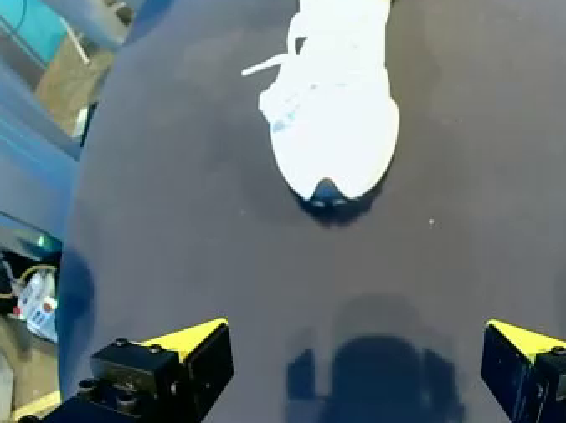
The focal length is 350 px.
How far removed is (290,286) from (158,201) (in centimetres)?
16.0

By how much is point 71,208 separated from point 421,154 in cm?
39.3

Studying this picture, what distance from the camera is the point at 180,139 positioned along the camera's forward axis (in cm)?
35.6

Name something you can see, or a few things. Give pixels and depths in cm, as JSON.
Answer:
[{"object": "shoe", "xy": [335, 72], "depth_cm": 23.7}]

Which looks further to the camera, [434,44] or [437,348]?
[434,44]

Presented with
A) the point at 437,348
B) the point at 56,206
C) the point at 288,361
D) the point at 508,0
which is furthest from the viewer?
the point at 56,206

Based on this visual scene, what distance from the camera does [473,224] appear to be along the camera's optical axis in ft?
0.834

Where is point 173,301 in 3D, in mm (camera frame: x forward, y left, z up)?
(303, 102, -81)

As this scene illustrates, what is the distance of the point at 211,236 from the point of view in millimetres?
312

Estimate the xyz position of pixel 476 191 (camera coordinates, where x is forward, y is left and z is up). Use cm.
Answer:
(26.1, -16.0, 1.6)

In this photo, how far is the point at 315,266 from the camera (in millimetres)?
280

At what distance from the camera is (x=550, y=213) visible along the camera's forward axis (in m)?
0.236

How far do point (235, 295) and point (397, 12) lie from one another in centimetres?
34.4

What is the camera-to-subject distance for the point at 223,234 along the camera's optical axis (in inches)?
12.17

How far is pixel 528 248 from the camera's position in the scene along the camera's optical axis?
0.771 ft

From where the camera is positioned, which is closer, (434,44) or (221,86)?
(434,44)

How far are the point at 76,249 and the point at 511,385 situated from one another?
0.411 m

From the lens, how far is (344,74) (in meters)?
0.236
